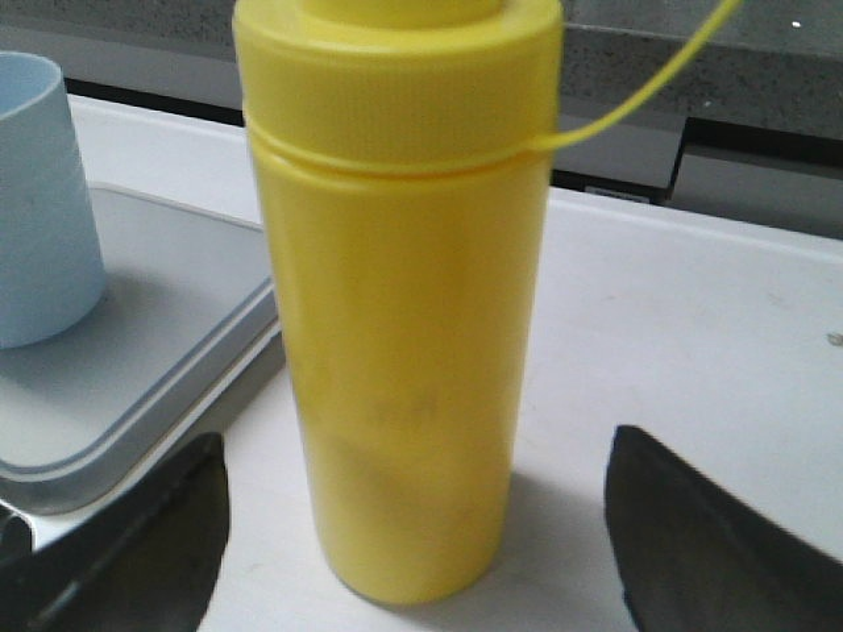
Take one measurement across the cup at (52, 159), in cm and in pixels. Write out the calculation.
True size ~ 9.3 cm
Edges: (52, 62), (52, 335)
Size in pixels = 335 - 62 = 273 px
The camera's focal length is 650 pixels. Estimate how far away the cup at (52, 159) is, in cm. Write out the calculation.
Distance = focal length * true size / size in pixels = 650 * 9.3 / 273 = 22.1 cm
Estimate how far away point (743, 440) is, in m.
0.247
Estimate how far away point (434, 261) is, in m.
0.120
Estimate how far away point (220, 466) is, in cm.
10.5
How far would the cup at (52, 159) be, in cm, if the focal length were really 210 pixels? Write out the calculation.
Distance = focal length * true size / size in pixels = 210 * 9.3 / 273 = 7.2 cm
